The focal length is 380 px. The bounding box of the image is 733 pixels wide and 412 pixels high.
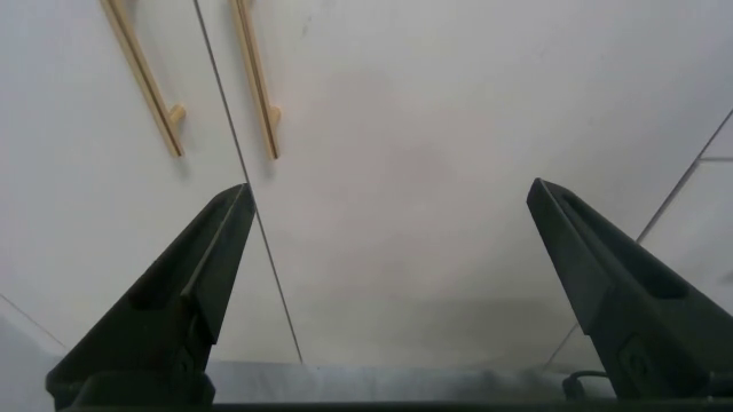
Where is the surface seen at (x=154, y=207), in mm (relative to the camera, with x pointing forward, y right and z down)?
(352, -200, -2)

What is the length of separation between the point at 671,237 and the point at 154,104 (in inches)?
19.09

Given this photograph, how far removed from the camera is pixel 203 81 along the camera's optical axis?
26.0 centimetres

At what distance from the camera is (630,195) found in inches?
12.97

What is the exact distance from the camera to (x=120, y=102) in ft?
0.894

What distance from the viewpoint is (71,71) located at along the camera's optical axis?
0.256m

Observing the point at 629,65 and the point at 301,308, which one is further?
the point at 301,308

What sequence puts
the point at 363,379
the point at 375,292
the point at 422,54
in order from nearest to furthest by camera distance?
the point at 422,54, the point at 375,292, the point at 363,379

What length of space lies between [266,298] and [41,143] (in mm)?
271

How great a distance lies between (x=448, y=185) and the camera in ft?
1.066

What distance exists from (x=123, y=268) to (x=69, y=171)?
0.476ft

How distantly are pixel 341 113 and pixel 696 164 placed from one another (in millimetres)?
295

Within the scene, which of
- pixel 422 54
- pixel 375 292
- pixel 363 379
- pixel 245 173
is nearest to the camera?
pixel 422 54

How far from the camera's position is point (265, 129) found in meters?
0.279

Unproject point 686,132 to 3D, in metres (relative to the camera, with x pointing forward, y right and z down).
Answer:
(0.283, 0.248, -0.060)

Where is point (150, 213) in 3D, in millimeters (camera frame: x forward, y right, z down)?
(357, -207, 3)

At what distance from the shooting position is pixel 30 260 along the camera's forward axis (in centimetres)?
41.6

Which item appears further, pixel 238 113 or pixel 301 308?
pixel 301 308

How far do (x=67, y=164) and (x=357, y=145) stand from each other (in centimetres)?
25.0

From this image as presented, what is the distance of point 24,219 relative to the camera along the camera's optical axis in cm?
36.8

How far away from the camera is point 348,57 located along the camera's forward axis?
246 mm

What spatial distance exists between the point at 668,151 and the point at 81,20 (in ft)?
1.419

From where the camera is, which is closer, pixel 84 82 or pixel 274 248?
pixel 84 82
